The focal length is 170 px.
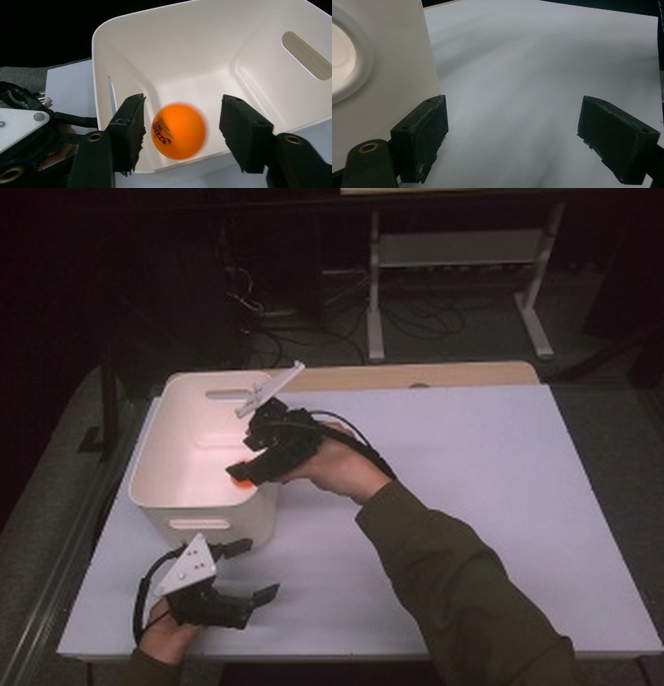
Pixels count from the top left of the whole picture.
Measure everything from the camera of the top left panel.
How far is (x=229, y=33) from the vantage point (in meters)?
0.275

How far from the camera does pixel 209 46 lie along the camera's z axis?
0.287 m

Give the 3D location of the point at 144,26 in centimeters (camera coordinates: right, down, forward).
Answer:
(-2.8, -8.8, 22.3)

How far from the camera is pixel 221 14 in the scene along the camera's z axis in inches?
9.66

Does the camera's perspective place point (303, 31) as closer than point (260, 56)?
Yes

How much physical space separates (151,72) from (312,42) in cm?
22.5

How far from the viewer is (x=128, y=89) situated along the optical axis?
0.879 ft

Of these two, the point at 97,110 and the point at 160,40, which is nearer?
the point at 97,110

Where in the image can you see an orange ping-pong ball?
[177, 130]

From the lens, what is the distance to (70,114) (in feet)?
0.987

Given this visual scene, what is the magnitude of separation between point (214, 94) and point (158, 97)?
10.2 centimetres

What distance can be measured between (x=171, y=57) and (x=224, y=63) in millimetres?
111

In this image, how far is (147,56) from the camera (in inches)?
10.42

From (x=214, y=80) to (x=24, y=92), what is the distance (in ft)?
0.925

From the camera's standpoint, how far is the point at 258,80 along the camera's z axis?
302mm

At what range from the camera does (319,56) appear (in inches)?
8.15

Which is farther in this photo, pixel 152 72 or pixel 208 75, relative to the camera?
pixel 208 75

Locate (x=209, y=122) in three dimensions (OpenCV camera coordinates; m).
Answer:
(0.072, 0.048, 0.282)
